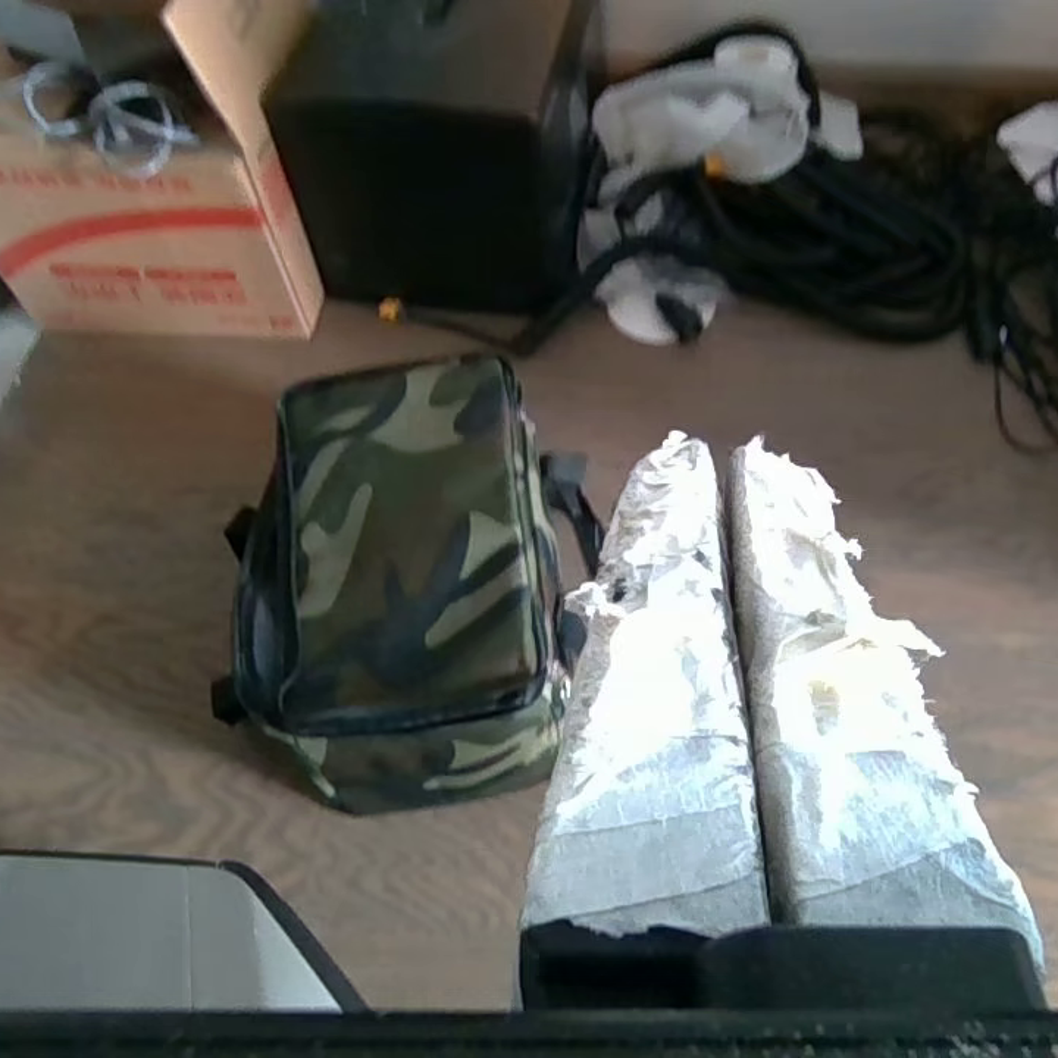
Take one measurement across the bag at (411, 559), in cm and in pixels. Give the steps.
True size ≈ 35.1 cm
Edge pixels: (389, 809), (430, 363)
Apparent size = √((430 - 389)² + (809 - 363)²) = 448 px
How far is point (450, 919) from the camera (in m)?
0.71
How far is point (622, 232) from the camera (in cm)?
105.4
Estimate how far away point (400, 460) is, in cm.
71.4
